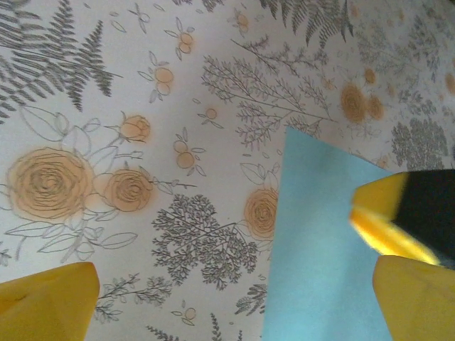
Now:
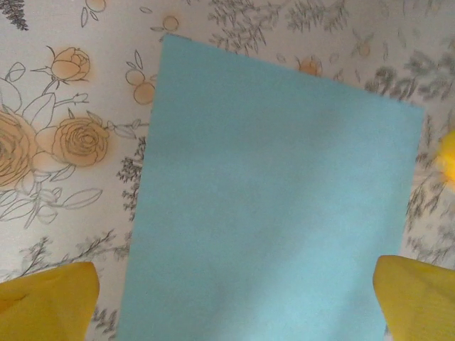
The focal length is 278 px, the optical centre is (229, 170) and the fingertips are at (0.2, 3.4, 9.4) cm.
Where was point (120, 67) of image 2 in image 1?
[170, 137]
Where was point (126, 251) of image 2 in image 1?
[145, 295]
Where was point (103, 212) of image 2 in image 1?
[133, 255]
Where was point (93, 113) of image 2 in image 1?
[144, 168]
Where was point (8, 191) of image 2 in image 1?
[57, 224]
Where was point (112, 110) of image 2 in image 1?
[159, 168]
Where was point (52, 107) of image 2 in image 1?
[113, 158]
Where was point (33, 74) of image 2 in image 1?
[105, 129]
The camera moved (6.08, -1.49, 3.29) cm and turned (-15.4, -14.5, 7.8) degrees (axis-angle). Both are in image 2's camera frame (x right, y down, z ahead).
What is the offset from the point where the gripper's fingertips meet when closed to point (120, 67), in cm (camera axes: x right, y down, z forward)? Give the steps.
Same point in image 1: (170, 137)
Lens distortion: small
Without the rotation = (170, 137) rotated by (15.4, 14.5, -7.8) degrees = (231, 62)
Parallax in x = 231 - 120 = 111 px
Pixels from centre = 231 - 229 = 2 px
Depth = (focal length * move right - pixels from centre * move ahead) / parallax = (278 * 6.08 - 2 * 3.29) / 111 = (1690.24 - 6.58) / 111 = 1683.66 / 111 = 15.2 cm
Right of the camera = (x - centre x) * depth / focal length = (120 - 229) * 15.2 / 278 = -6.0 cm
Down from the camera = (y - centre y) * depth / focal length = (67 - 170) * 15.2 / 278 = -5.6 cm
Offset = (right, down, depth) - fingertips = (-6.0, -5.6, 15.2) - (0.2, 3.4, 9.4) = (-6.2, -9.0, 5.8) cm
Between the fingers? no
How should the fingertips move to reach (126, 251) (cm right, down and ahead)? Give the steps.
Same point in image 1: (145, 295)
Lens distortion: small
Without the rotation = (145, 295) rotated by (15.4, 14.5, -7.8) degrees = (232, 215)
Parallax in x = 232 - 126 = 106 px
Pixels from centre = 232 - 229 = 3 px
Depth = (focal length * move right - pixels from centre * move ahead) / parallax = (278 * 6.08 - 3 * 3.29) / 106 = (1690.24 - 9.87) / 106 = 1680.37 / 106 = 15.9 cm
Right of the camera = (x - centre x) * depth / focal length = (126 - 229) * 15.9 / 278 = -5.9 cm
Down from the camera = (y - centre y) * depth / focal length = (251 - 170) * 15.9 / 278 = 4.6 cm
Offset = (right, down, depth) - fingertips = (-5.9, 4.6, 15.9) - (0.2, 3.4, 9.4) = (-6.1, 1.2, 6.5) cm
Between the fingers? no
